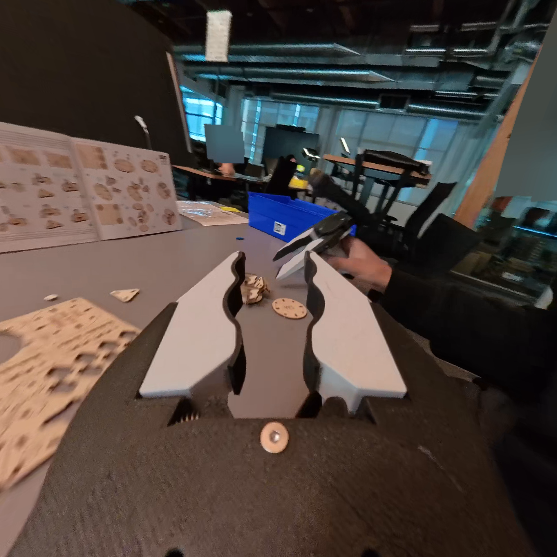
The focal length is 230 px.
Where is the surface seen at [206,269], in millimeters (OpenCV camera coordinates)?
(-127, -16, 416)

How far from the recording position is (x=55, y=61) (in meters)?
0.383

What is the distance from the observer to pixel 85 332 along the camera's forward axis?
229 millimetres

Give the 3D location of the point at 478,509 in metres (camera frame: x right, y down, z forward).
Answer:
(0.037, 0.043, 0.043)

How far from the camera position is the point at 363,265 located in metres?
0.388

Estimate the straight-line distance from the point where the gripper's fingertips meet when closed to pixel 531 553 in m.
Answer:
0.135

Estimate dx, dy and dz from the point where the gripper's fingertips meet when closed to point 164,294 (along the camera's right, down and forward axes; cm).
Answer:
(-15.6, 3.6, 16.7)

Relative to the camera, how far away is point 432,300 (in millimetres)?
354

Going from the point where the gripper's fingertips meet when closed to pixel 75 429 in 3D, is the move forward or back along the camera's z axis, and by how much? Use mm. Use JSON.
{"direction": "back", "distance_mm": 98}

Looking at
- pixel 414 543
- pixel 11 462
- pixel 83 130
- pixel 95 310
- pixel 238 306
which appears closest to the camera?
pixel 414 543

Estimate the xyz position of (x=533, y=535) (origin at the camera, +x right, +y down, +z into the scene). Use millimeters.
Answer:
(209, 210, 191)

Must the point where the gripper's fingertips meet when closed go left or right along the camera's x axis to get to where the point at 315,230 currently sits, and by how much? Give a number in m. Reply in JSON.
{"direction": "right", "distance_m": 0.068}

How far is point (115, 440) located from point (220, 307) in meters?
0.048

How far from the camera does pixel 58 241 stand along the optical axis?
37.6 cm

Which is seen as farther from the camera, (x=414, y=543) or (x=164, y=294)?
(x=164, y=294)

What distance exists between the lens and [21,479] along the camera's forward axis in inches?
5.13

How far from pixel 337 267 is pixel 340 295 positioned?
0.312 m

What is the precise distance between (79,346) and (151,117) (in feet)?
1.727

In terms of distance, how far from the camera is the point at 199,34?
4.958 m

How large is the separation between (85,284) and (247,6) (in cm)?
578.7

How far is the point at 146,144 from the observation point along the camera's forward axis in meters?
0.508

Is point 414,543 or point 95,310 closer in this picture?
point 414,543

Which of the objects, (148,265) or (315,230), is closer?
(148,265)

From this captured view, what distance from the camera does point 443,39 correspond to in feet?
10.676

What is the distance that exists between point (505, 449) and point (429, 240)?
8.282 feet

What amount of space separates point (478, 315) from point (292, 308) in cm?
26.4

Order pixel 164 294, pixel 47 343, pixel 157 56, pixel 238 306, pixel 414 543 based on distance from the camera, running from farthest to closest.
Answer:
pixel 157 56
pixel 164 294
pixel 47 343
pixel 238 306
pixel 414 543
